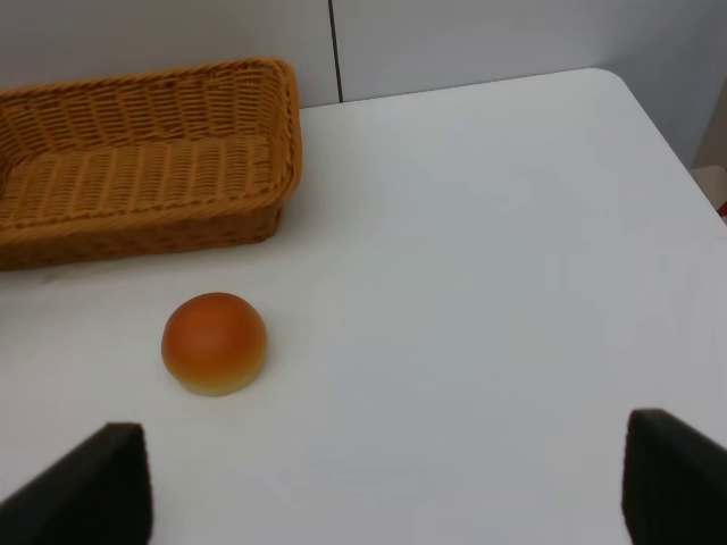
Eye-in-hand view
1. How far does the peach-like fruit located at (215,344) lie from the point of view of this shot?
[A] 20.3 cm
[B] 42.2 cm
B
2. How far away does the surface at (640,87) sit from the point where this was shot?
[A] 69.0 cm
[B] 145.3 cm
A
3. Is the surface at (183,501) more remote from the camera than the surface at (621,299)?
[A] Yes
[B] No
B
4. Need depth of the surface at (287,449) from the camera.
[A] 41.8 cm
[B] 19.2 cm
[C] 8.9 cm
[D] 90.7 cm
A
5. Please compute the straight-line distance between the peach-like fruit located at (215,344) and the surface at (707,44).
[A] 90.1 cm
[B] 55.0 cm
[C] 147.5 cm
B
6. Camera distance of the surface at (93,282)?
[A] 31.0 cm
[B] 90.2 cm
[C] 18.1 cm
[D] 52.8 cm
D
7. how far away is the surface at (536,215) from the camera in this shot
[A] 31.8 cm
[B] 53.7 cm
B
